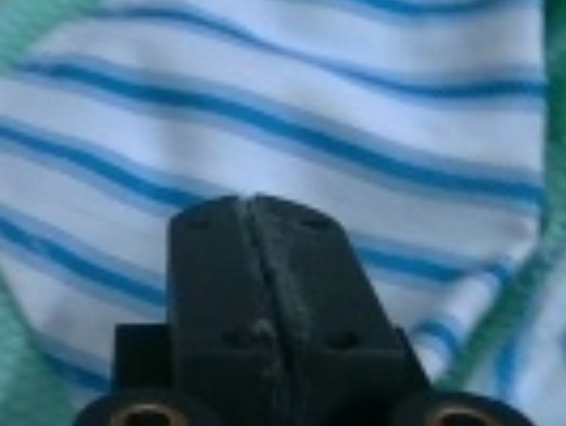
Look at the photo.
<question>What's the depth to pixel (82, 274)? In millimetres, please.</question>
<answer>123</answer>
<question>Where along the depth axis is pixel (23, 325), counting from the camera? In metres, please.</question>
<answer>0.128</answer>
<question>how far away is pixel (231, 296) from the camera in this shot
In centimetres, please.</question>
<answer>8.5</answer>
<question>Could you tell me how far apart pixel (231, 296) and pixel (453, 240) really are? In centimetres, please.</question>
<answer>4.8</answer>
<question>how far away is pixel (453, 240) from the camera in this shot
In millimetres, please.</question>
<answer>125</answer>
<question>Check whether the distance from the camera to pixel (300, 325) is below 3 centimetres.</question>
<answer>no</answer>
